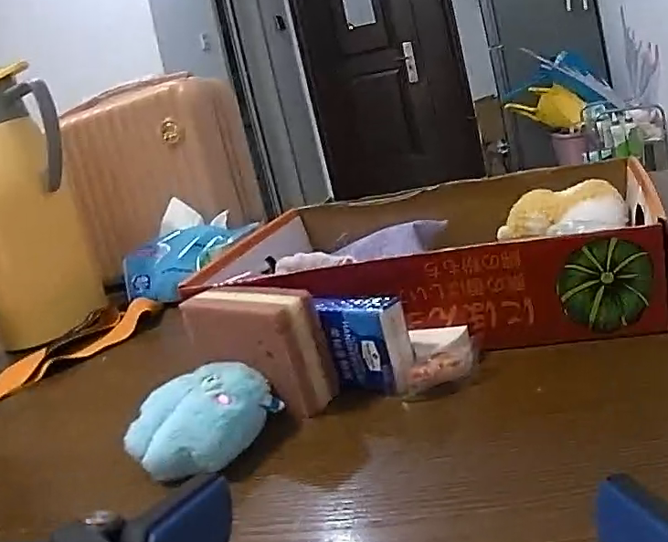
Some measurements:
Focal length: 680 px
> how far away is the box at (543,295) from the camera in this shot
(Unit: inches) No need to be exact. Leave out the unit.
15
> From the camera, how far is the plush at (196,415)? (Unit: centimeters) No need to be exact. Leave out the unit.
36
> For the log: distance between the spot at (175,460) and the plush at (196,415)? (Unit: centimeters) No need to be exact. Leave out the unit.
3
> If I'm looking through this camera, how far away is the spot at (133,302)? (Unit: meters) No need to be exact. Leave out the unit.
0.71
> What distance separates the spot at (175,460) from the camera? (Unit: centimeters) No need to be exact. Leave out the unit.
35
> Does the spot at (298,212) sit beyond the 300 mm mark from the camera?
yes
